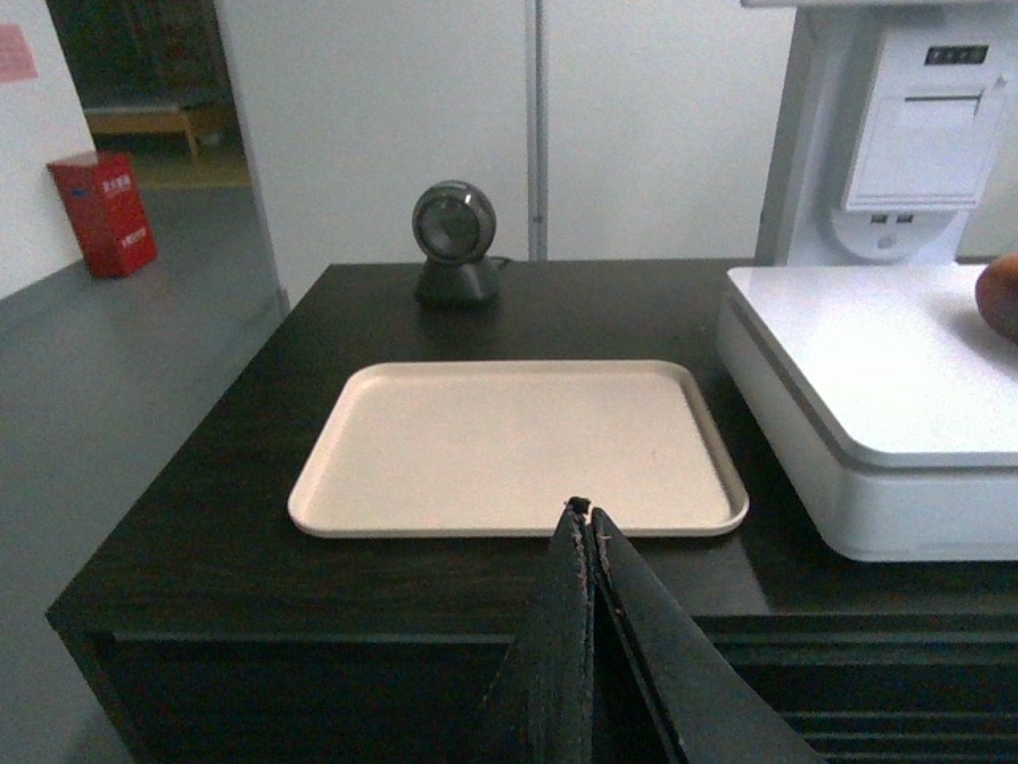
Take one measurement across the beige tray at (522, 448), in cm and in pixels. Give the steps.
Real span: about 30.2 cm
Opposite edges: (313, 450), (724, 448)
Span in pixels = sqrt((724 - 313)^2 + (450 - 448)^2) = 411 px
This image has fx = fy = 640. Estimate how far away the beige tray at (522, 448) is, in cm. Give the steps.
Distance from the camera = focal length * real span / span in pixels = 640 * 30.2 / 411 = 47.0 cm
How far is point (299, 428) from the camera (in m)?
0.517
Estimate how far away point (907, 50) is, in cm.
51.2
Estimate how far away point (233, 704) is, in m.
0.386
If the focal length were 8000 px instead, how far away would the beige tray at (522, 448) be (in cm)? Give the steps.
Distance from the camera = focal length * real span / span in pixels = 8000 * 30.2 / 411 = 587.8 cm
